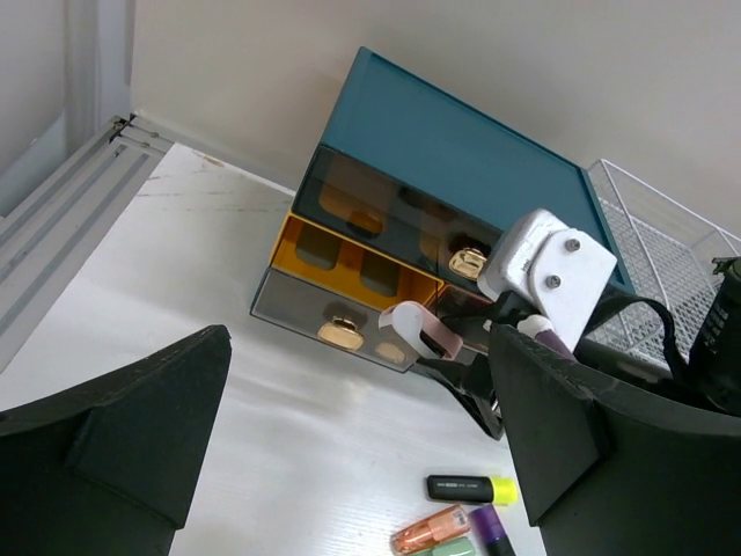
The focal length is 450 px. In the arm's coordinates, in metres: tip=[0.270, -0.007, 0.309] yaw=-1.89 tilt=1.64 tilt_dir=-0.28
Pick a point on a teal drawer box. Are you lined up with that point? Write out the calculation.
Teal drawer box: at (456, 176)
Going straight down, the gripper lands at: (201, 550)
Offset right in the image ≈ 0.124 m
Offset up in the image ≈ 0.269 m
Image right, in the arm's axes = (cos(yaw), sin(yaw)) = (cos(-1.89), sin(-1.89)) = (-0.314, -0.949)
Image up, in the arm's axes = (-sin(yaw), cos(yaw)) = (0.949, -0.314)
Move = offset right × image right + offset up × image up = 0.124 × (-0.314, -0.949) + 0.269 × (0.949, -0.314) = (0.216, -0.202) m
New position = tip + move = (0.270, -0.007) + (0.216, -0.202) = (0.486, -0.209) m
Length of the move = √(0.216² + (-0.202)²) = 0.296 m
Lined up (within 0.02 m)? 0.296 ≥ 0.02, so no
